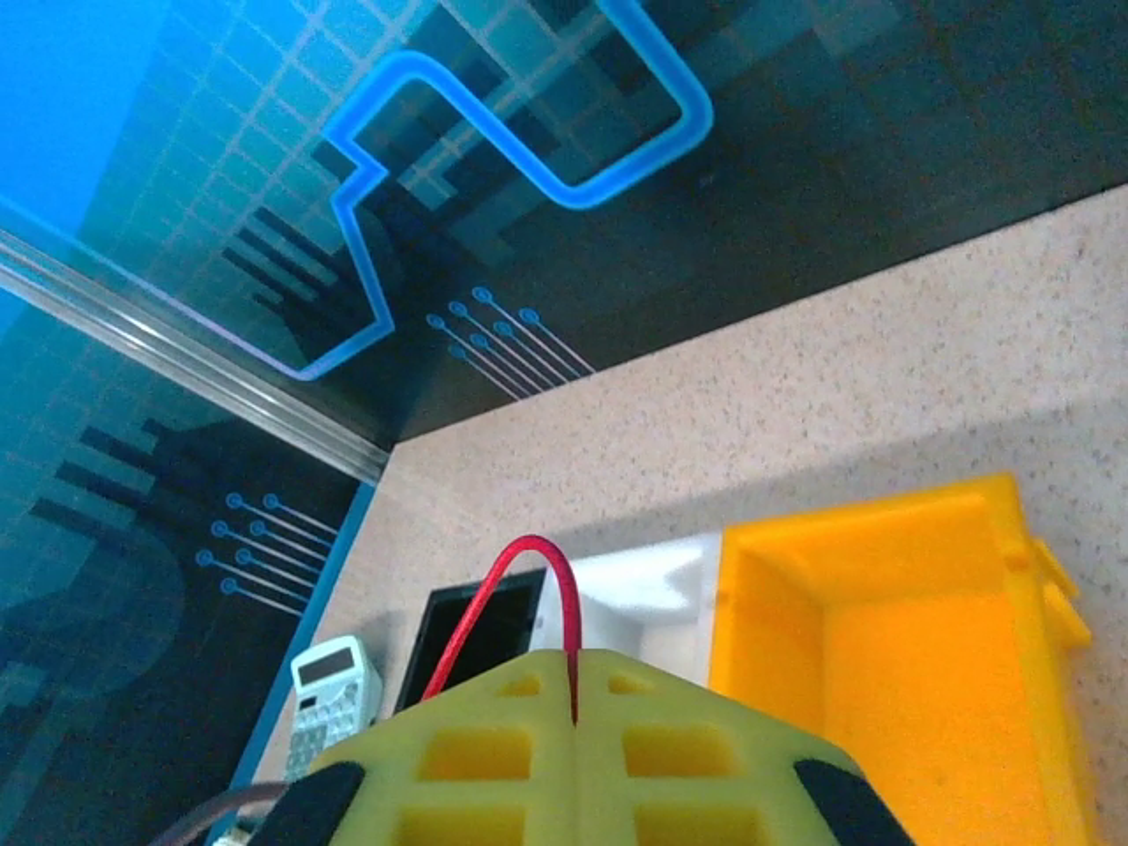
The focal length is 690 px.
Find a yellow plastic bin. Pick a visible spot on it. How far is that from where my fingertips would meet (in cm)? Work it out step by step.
Where the fingertips would meet: pixel (576, 686), depth ≈ 9.3 cm
Yellow plastic bin: pixel (903, 626), depth ≈ 31.3 cm
Forward = object depth - fingertip depth = 31.3 - 9.3 = 22.0 cm
Right of the fingertips ≈ 15.2 cm
Down from the fingertips ≈ 5.5 cm
Straight-line distance = sqrt(forward^2 + right^2 + down^2) = sqrt(22.0^2 + 15.2^2 + 5.5^2) = 27.3 cm
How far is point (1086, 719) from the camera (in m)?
0.253
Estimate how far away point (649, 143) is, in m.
0.411
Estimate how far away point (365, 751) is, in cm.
6.6
